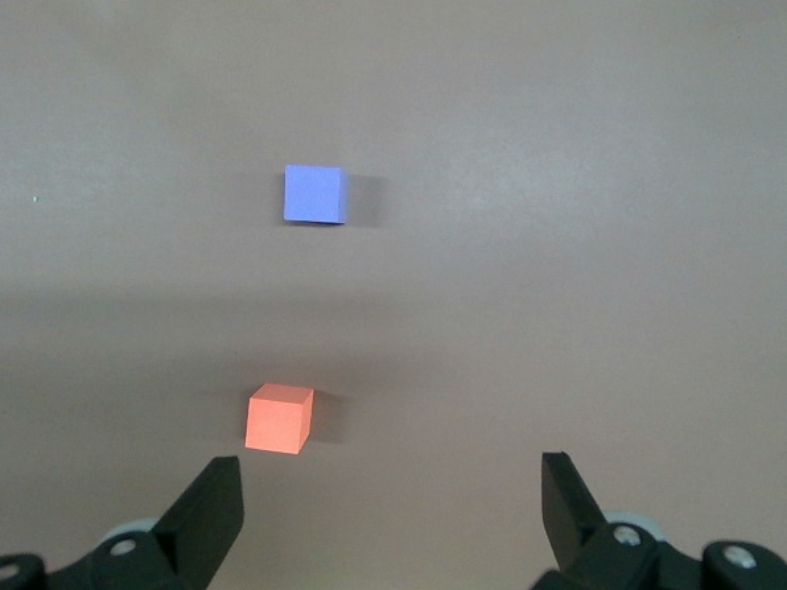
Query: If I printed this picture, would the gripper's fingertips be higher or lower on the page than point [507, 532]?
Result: higher
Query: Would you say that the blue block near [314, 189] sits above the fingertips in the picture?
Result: yes
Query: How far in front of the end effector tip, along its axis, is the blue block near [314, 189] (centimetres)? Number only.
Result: 40.5
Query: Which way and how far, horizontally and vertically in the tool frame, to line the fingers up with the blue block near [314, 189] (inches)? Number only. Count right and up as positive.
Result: (-4.1, 4.3)
